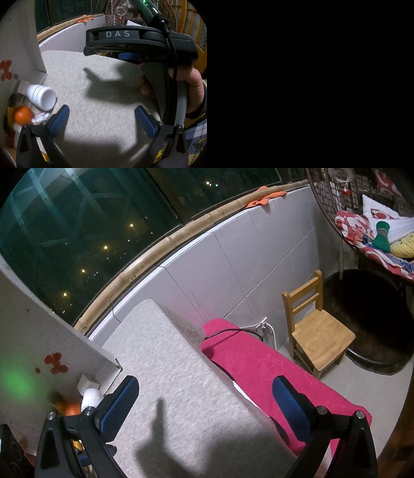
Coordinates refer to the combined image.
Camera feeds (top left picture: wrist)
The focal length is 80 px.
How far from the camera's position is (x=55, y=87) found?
0.456 feet

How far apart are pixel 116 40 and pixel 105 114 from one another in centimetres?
9.9

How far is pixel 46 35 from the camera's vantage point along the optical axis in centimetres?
33.1

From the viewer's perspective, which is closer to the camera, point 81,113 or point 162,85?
point 162,85

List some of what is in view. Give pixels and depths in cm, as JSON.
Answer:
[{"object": "grey felt mat", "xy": [96, 77], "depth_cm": 15.4}]

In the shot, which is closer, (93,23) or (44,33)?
(44,33)

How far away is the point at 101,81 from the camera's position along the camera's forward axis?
149 millimetres

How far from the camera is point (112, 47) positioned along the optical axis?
80 mm

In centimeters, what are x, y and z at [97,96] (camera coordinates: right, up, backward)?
(-0.8, -1.8, -13.2)

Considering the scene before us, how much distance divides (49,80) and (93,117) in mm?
125

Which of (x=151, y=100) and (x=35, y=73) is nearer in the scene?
(x=151, y=100)

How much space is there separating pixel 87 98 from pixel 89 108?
0.02 metres

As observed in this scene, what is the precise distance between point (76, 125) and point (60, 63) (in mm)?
159

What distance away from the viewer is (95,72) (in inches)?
6.36

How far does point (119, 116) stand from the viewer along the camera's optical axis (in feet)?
0.37

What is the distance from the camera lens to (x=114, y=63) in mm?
181

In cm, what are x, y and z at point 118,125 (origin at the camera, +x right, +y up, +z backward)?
(2.3, -5.9, -10.3)

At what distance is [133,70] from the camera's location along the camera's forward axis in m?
0.17
